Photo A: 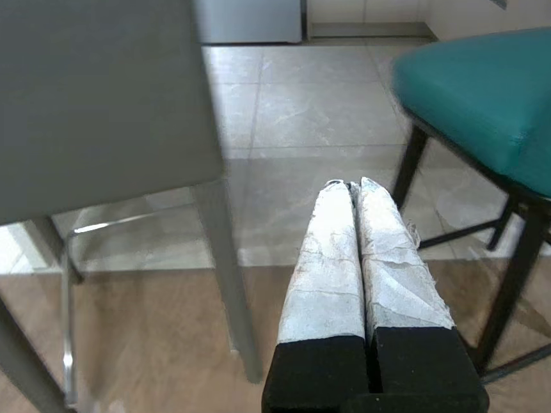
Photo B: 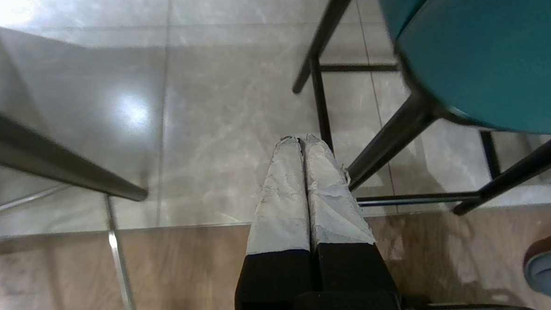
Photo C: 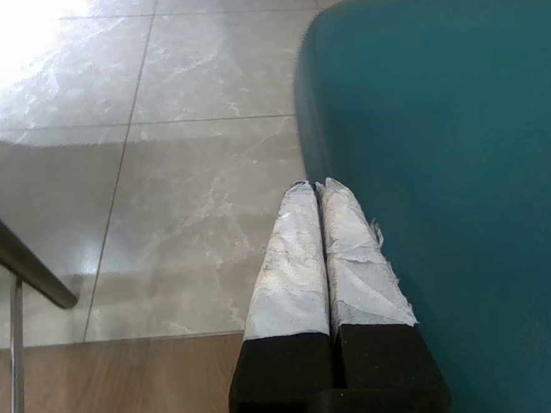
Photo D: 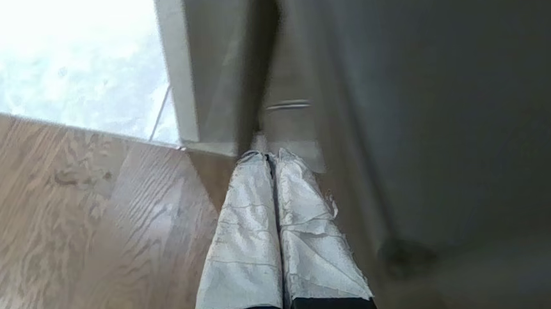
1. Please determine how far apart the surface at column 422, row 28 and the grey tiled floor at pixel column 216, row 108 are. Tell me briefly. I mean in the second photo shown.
667 mm or so.
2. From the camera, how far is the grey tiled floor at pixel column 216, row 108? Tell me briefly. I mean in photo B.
The camera is 845 mm from the grey tiled floor at pixel column 216, row 108.
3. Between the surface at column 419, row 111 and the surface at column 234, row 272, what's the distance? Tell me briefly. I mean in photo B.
Roughly 563 mm.
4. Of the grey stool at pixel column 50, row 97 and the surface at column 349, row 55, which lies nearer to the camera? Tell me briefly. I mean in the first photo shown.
The grey stool at pixel column 50, row 97 is nearer.
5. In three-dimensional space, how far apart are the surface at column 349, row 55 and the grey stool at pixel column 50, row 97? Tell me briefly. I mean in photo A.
Close to 2063 mm.
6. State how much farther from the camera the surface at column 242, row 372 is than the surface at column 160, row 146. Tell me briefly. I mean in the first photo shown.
410 mm behind.
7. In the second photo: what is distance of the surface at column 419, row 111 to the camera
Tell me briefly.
About 330 mm.
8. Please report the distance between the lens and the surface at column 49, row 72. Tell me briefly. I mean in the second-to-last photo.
The surface at column 49, row 72 sits about 1252 mm away.
